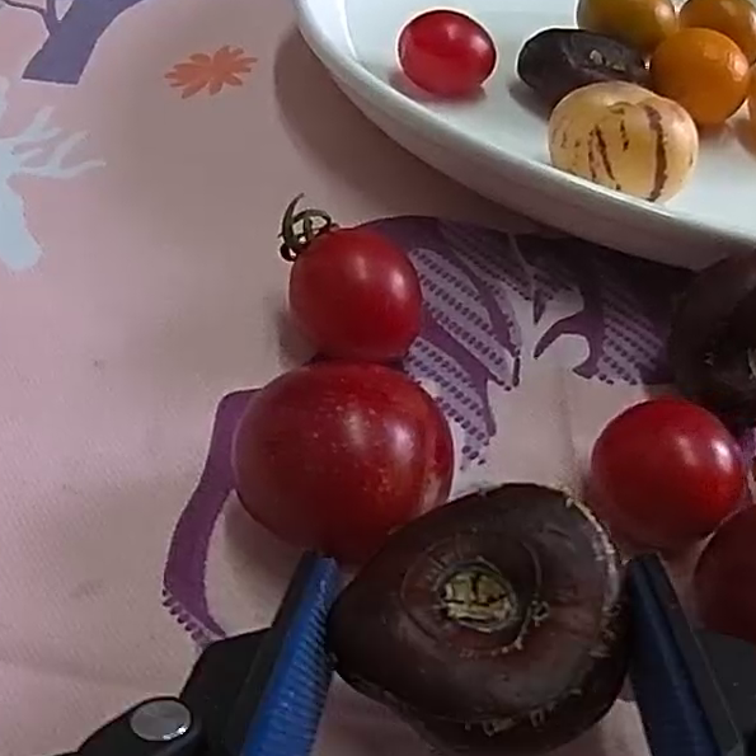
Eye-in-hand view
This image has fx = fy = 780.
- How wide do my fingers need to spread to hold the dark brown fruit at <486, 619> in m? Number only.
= 0.04
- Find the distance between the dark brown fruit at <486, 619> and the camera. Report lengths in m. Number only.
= 0.11
